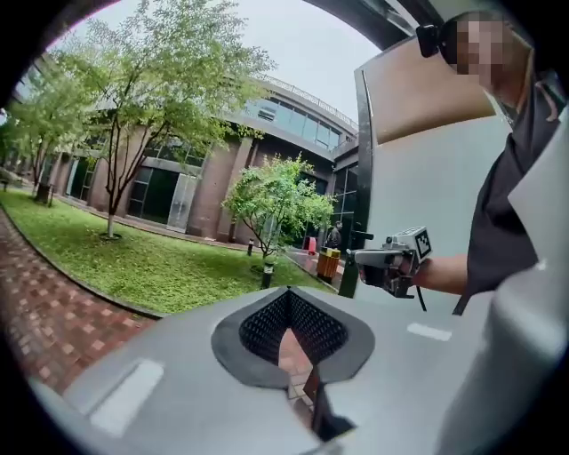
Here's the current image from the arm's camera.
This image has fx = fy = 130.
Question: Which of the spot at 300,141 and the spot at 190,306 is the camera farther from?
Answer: the spot at 300,141

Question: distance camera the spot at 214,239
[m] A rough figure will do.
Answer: roughly 5.5 m

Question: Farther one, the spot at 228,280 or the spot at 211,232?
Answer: the spot at 211,232

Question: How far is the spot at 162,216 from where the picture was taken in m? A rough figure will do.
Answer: roughly 4.7 m

